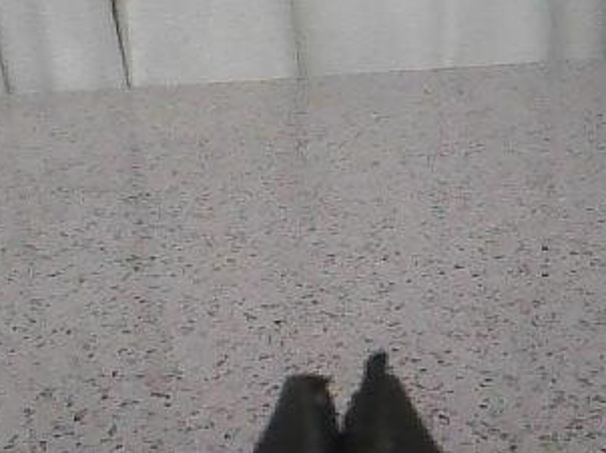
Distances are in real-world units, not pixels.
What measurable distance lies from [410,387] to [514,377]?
0.104ft

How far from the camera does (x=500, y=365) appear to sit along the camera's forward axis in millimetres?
305

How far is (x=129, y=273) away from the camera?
378 mm

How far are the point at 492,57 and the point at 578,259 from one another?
26.6 cm

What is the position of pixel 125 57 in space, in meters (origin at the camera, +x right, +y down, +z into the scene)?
(-0.108, -0.104, 0.603)

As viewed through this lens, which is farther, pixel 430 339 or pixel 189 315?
pixel 189 315

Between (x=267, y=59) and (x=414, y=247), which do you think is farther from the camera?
(x=267, y=59)

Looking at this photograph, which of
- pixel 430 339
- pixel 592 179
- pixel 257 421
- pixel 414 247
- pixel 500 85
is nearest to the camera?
pixel 257 421

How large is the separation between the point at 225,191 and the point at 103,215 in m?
0.06

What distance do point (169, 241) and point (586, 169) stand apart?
191 millimetres

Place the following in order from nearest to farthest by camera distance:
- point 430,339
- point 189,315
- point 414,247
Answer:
point 430,339, point 189,315, point 414,247

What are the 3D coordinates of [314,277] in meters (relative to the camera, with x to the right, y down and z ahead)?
(0.004, 0.019, 0.366)

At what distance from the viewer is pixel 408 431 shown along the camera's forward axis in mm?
98

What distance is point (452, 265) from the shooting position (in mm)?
367

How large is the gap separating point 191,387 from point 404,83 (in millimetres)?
323

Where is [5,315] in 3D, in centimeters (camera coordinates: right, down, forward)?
(-10.4, 3.1, 35.4)

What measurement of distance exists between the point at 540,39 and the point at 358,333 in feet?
1.11

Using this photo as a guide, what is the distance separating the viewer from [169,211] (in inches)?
16.93

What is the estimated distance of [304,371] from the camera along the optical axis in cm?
30.8

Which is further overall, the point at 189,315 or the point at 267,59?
the point at 267,59

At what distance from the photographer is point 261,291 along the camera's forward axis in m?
0.36

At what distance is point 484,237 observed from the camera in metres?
0.39

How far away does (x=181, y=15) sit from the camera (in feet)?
1.93
